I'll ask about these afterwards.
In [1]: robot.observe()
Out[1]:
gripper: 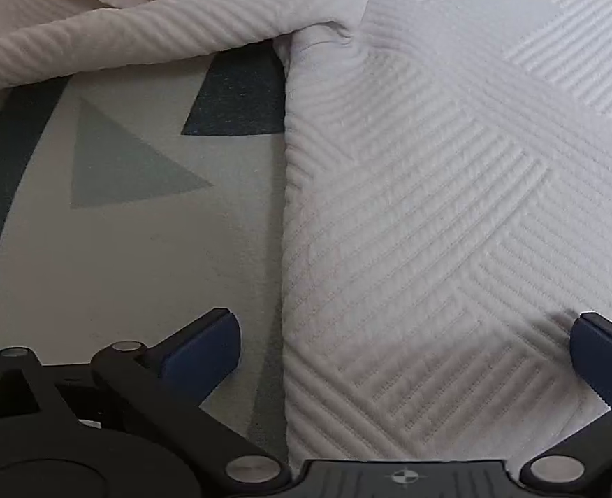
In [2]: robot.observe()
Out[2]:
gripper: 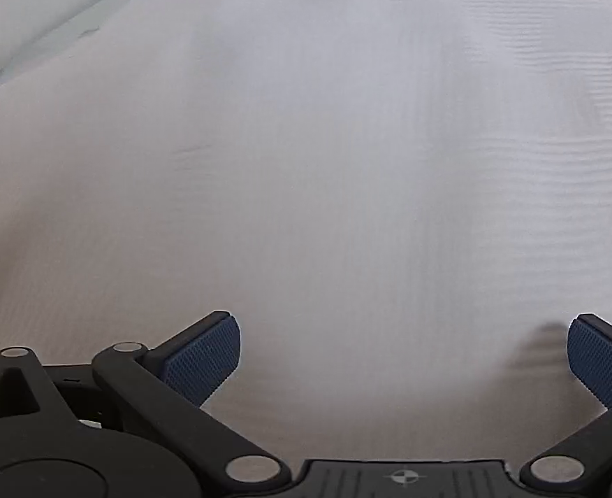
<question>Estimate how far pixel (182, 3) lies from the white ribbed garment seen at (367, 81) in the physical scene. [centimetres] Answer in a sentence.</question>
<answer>A string stretched from the white ribbed garment seen at (367, 81) to pixel (182, 3) would measure 17.9 cm.</answer>
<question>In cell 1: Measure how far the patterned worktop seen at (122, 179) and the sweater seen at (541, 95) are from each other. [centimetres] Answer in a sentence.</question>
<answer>Taking depth into account, the patterned worktop seen at (122, 179) and the sweater seen at (541, 95) are 16.3 cm apart.</answer>
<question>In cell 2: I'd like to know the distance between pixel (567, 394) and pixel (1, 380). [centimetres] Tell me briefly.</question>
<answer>From pixel (567, 394) to pixel (1, 380) it is 15.9 cm.</answer>
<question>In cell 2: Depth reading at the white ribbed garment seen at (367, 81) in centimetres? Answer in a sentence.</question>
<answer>The scene depth at the white ribbed garment seen at (367, 81) is 24.2 cm.</answer>
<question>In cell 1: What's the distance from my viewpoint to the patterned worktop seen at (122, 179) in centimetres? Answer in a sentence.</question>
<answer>The camera sees the patterned worktop seen at (122, 179) at a depth of 18.3 cm.</answer>
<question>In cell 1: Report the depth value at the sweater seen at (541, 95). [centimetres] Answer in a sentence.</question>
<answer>Measured from the camera, the sweater seen at (541, 95) is 18.1 cm away.</answer>
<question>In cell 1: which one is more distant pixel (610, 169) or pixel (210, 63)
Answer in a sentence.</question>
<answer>Of pixel (610, 169) and pixel (210, 63), the camera is farther from pixel (210, 63).</answer>
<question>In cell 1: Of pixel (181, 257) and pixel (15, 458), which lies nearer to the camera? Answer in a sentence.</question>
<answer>Between pixel (181, 257) and pixel (15, 458), the one closer to the camera is pixel (15, 458).</answer>
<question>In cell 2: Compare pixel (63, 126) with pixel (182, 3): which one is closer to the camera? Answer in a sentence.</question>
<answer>From the camera's viewpoint, the closer of pixel (63, 126) and pixel (182, 3) is pixel (63, 126).</answer>
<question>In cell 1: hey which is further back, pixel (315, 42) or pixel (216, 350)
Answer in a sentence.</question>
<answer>Of pixel (315, 42) and pixel (216, 350), the one sitting further away is pixel (315, 42).</answer>
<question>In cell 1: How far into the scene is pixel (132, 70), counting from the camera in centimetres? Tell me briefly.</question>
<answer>Pixel (132, 70) is at a depth of 21.2 cm.</answer>
